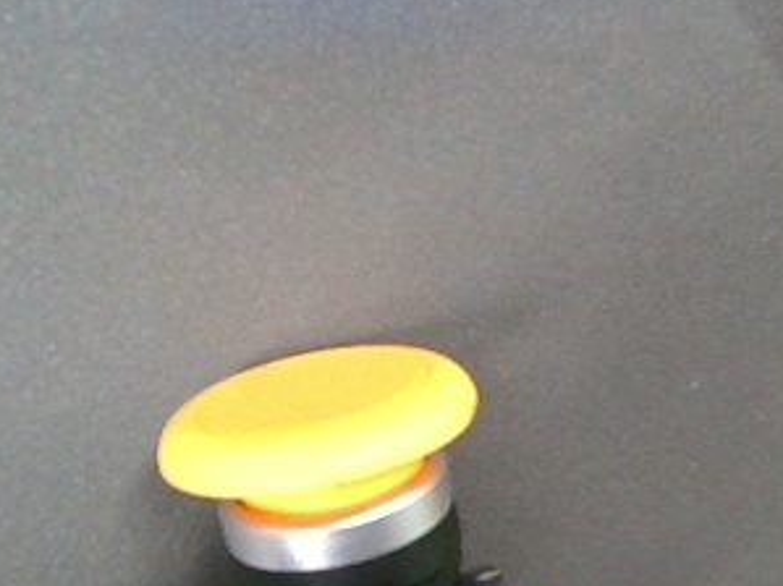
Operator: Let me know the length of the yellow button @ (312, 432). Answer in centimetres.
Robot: close to 3.8 centimetres
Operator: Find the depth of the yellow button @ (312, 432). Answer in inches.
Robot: Roughly 4.5 inches from the viewpoint.
